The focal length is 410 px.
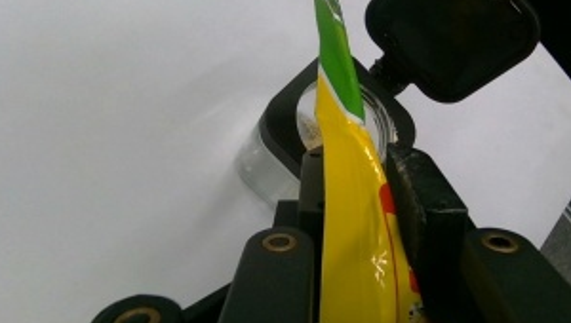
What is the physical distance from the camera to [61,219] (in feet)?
0.802

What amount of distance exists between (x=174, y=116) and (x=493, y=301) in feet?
0.817

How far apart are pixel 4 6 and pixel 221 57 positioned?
132 mm

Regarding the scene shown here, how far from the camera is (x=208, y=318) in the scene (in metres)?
0.071

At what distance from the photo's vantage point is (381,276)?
3.27 inches

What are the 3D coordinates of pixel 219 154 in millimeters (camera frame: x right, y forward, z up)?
(-43, 282, 4)

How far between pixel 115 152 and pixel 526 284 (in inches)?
9.77

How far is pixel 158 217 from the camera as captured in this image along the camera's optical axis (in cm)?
26.0

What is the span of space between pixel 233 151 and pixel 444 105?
0.192m

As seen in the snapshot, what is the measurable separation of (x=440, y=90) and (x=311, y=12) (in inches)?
6.12

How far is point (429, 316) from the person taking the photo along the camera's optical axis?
0.082 meters

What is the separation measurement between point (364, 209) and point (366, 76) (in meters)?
0.159

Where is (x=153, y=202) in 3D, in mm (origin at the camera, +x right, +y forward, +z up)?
(-81, 261, -25)

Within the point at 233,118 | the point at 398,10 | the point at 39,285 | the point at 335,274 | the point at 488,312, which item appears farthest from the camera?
the point at 233,118

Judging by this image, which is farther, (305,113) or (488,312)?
(305,113)

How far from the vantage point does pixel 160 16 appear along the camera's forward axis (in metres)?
0.298

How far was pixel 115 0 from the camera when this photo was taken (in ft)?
0.955

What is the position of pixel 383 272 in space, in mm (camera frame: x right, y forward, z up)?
(20, 83, -23)

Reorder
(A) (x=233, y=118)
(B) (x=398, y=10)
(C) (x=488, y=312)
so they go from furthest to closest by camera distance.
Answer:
(A) (x=233, y=118), (B) (x=398, y=10), (C) (x=488, y=312)

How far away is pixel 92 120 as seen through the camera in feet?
0.868

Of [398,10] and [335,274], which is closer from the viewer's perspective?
[335,274]

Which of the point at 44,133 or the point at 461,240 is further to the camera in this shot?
the point at 44,133

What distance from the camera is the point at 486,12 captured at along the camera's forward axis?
0.605 ft
